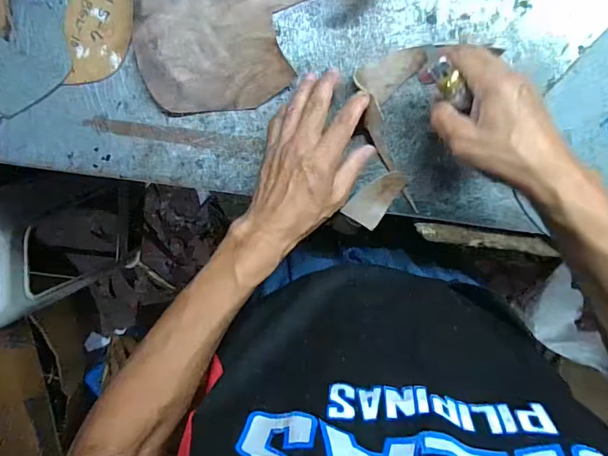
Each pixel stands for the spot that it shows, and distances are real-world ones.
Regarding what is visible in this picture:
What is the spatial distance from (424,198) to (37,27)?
0.437m

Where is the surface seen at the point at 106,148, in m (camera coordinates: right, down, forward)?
(-0.212, -0.086, 0.433)

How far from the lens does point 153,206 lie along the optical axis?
1304mm

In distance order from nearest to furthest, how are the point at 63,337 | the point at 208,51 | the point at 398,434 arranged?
1. the point at 398,434
2. the point at 208,51
3. the point at 63,337

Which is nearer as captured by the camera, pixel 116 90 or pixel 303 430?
pixel 303 430

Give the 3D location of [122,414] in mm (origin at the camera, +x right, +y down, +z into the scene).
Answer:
(-137, 138, 319)

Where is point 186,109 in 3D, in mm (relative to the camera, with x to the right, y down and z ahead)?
(-123, -124, 428)

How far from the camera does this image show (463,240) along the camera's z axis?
1.553 ft

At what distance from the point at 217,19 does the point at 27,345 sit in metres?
1.088

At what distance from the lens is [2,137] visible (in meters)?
0.419

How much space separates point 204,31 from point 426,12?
224 millimetres

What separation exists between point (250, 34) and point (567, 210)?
311 mm

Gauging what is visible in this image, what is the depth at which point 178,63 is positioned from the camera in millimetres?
417

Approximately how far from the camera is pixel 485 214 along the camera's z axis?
457mm

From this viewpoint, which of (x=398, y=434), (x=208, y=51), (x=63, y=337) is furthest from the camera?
(x=63, y=337)

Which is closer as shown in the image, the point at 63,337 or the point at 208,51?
the point at 208,51

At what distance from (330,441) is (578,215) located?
0.227 metres

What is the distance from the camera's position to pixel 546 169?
0.325 m

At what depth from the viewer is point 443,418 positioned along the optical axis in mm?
270

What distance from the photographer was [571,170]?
326mm

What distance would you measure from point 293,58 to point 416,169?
16.9cm

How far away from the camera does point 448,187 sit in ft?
1.492

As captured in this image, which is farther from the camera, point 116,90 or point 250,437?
point 116,90
